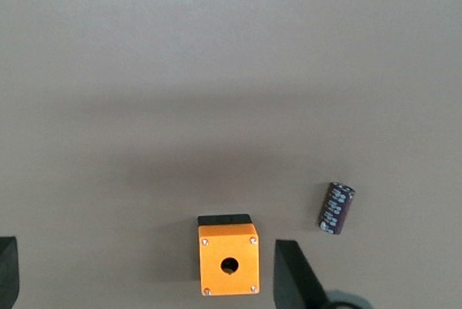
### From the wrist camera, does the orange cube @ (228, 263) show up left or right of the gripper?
Right

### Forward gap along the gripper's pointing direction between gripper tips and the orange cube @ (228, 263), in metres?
0.359 metres

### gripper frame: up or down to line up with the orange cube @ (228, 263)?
Down

